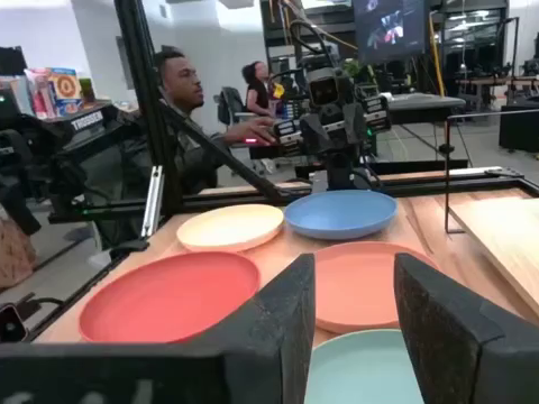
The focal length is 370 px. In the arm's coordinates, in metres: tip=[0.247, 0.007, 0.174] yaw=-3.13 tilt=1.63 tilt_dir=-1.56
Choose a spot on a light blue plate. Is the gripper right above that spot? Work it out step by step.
Light blue plate: pixel (361, 365)
Where the gripper would land: below the picture
Gap right in the picture ≈ 0.007 m
Gap up in the picture ≈ 0.174 m
Picture right, in the arm's axes = (cos(yaw), sin(yaw)) = (cos(-3.13), sin(-3.13)) = (-1.000, -0.012)
Picture up, in the arm's axes = (-sin(yaw), cos(yaw)) = (0.012, -1.000)
Move = gap right × picture right + gap up × picture up = 0.007 × (-1.000, -0.012) + 0.174 × (0.012, -1.000) = (-0.005, -0.174) m
Target = tip + move = (0.247, 0.007) + (-0.005, -0.174) = (0.242, -0.167) m
Length of the move = √((-0.005)² + (-0.174)²) = 0.174 m
Lined up (within 0.02 m)? 0.174 ≥ 0.02, so no
